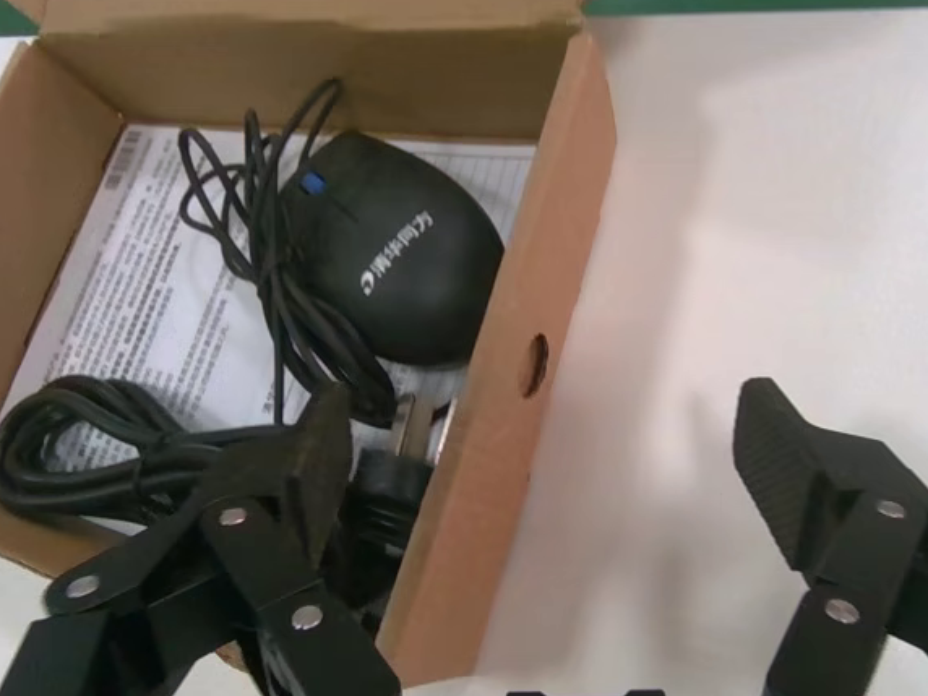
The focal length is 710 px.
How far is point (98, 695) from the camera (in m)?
0.081
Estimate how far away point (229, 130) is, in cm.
30.4
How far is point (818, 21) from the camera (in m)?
0.228
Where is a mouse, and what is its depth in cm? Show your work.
Position in the image: (393, 242)
Edge pixels: (337, 309), (459, 186)
Size in pixels = √((459 - 337)² + (309 - 186)²) = 173 px
Actual size ≈ 5.4 cm
Distance = focal length × actual size / size in pixels = 710 × 5.4 / 173 = 22.2 cm
